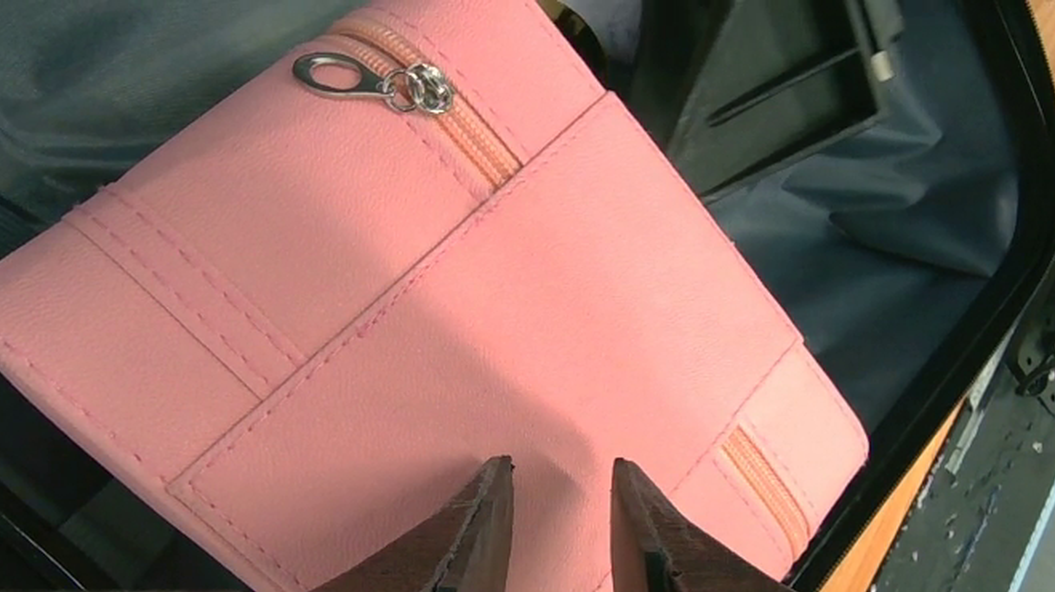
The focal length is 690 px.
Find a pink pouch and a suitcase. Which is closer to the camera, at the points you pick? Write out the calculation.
Pink pouch: pixel (373, 295), depth ≈ 14.7 cm
Suitcase: pixel (24, 111), depth ≈ 22.4 cm
Comparison: 14.7 < 22.4
Closer to the camera: pink pouch
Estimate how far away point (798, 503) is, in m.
0.191
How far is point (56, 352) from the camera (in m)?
0.126
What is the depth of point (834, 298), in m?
0.355
